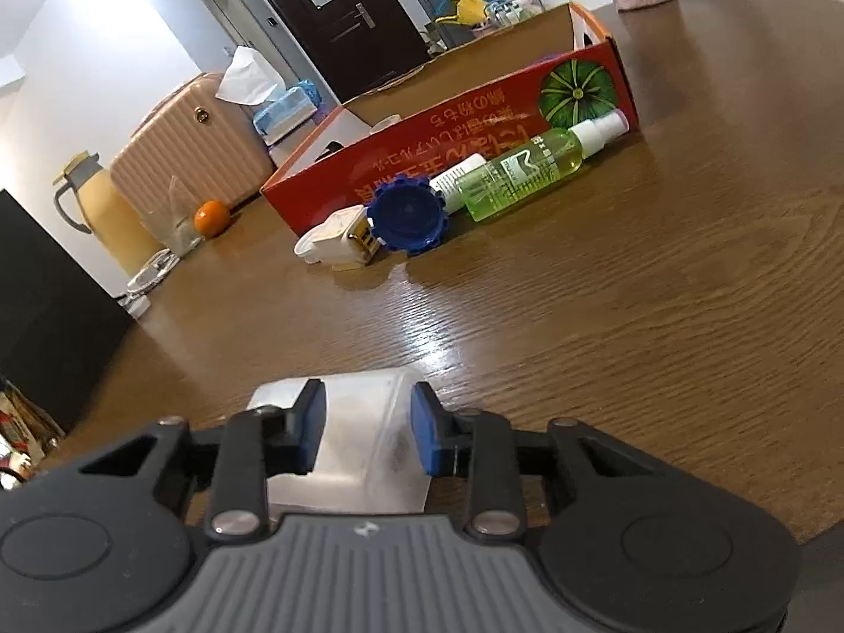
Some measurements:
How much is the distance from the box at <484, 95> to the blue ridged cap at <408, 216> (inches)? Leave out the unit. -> 4.0
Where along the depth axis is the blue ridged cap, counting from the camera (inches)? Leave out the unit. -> 11.4
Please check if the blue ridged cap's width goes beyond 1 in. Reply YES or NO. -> YES.
